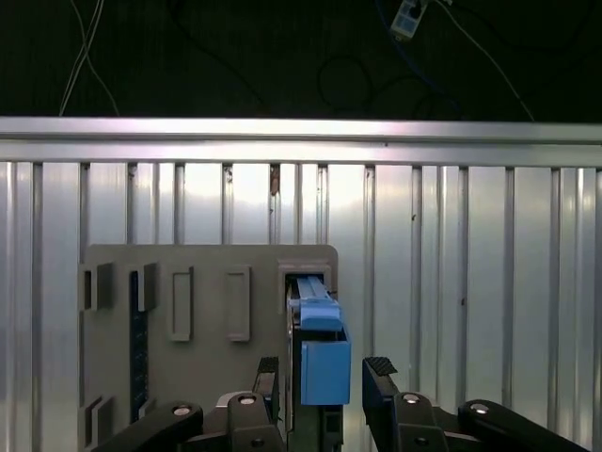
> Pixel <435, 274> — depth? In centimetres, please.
Roughly 31.5 cm.
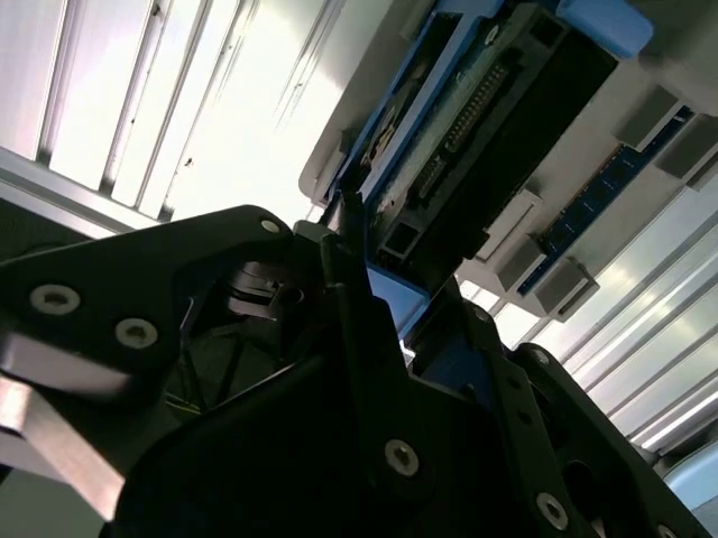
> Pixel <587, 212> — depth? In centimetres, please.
Roughly 26.5 cm.
